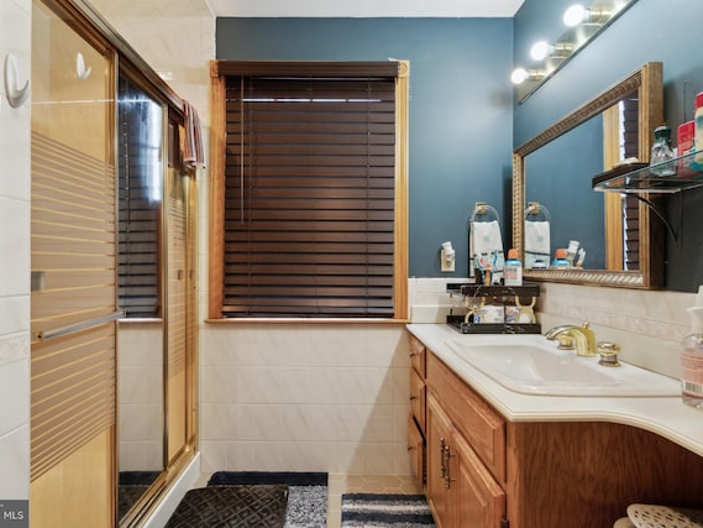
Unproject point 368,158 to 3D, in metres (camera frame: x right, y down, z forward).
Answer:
(0.10, -0.62, 2.23)

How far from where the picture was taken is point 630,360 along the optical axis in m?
1.32

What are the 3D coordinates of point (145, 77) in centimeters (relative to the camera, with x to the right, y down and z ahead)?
(-89, -80, 160)

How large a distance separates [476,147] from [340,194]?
852mm

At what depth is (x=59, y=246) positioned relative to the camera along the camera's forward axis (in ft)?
3.64

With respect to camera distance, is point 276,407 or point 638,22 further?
point 276,407

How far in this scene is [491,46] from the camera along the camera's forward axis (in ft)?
7.49

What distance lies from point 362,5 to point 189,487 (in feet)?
9.27

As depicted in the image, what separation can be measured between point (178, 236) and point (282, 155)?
29.4 inches

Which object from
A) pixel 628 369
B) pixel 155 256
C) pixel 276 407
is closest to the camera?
pixel 628 369

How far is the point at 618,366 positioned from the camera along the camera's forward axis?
4.16ft

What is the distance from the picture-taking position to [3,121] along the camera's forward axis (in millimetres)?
813

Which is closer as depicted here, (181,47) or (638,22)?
(638,22)

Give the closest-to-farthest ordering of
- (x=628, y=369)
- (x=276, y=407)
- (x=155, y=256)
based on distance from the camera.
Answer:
(x=628, y=369)
(x=155, y=256)
(x=276, y=407)

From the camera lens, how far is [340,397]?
2.20 metres

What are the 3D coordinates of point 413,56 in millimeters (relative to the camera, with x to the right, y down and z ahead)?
(362, -1227, 2264)

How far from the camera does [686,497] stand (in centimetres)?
90

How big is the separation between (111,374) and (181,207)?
962 mm

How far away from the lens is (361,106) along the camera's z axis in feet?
7.34

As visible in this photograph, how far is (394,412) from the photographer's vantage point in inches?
87.1

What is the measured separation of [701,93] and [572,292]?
2.87 feet

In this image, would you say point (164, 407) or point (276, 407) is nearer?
point (164, 407)

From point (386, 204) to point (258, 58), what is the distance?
1.15 metres
